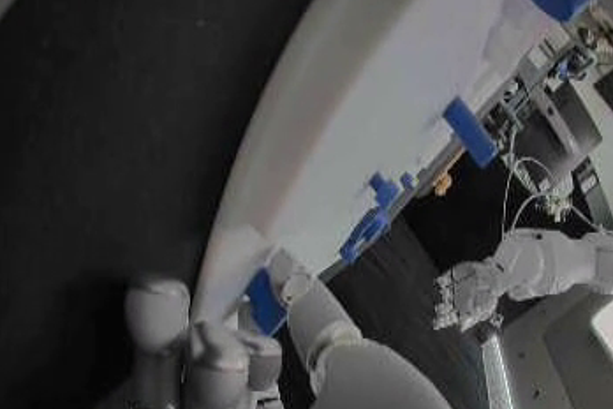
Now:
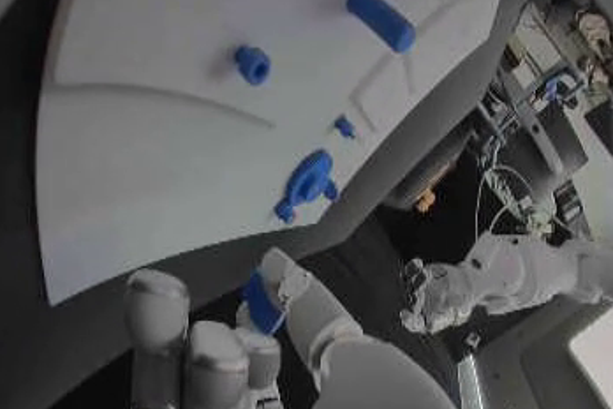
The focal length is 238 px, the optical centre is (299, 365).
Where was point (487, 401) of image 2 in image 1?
[513, 381]
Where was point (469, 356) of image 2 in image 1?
[493, 337]
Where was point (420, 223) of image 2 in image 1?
[437, 206]
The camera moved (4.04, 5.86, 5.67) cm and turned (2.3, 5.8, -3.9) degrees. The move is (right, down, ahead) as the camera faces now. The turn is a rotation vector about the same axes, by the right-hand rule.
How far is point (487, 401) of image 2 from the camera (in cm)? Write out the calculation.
Same point in image 1: (513, 381)
Lens distortion: too large to triangulate
Depth by eye ≈ 191.2 cm
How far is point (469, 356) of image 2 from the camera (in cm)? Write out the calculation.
Same point in image 1: (493, 337)
Lens distortion: too large to triangulate
Depth by eye ≈ 234.9 cm
